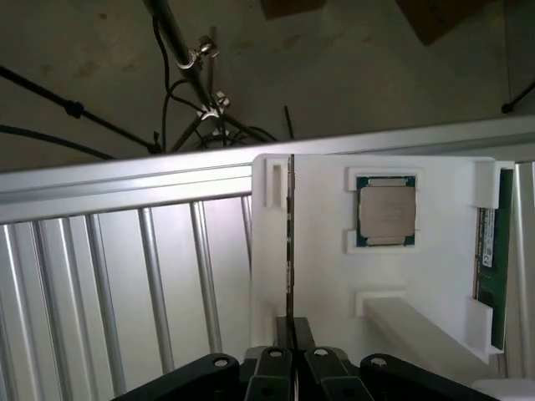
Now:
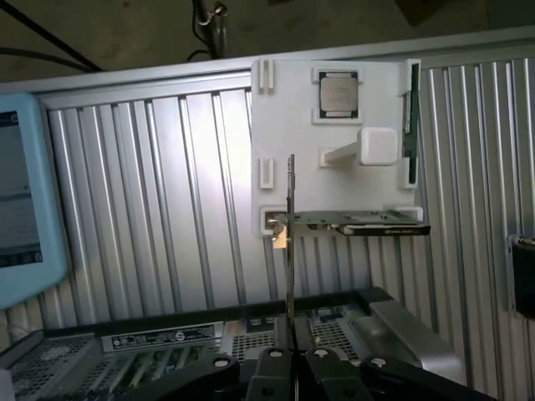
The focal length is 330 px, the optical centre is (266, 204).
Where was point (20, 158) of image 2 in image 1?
out of view
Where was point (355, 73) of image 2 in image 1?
[412, 178]
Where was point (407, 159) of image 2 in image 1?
[489, 310]
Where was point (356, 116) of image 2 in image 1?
[412, 243]
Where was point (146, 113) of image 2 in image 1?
[92, 233]
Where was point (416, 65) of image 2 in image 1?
[508, 171]
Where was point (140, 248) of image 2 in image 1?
out of view
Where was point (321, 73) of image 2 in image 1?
[360, 179]
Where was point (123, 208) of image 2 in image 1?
[54, 377]
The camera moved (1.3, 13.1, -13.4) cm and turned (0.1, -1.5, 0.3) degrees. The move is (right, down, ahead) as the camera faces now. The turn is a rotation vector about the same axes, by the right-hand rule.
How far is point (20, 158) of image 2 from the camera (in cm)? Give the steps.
In image 1: out of view, so can't triangulate
Estimated depth ≈ 34.7 cm
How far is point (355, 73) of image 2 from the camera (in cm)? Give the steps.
In image 1: (412, 178)
Lens distortion: small
Without the rotation = (412, 178) rotated by (-0.1, 1.5, -0.3) degrees = (422, 177)
Disparity in y = 177 − 73 = 104 px
Pixels from centre = 177 − 204 = -27 px
Depth = (focal length × move down − pixels from centre × move ahead) ÷ disparity = (330 × 13.1 − (-27) × (-13.4)) ÷ 104 = (4323 − 361.8) ÷ 104 = 3961.2 ÷ 104 = 38.1 cm
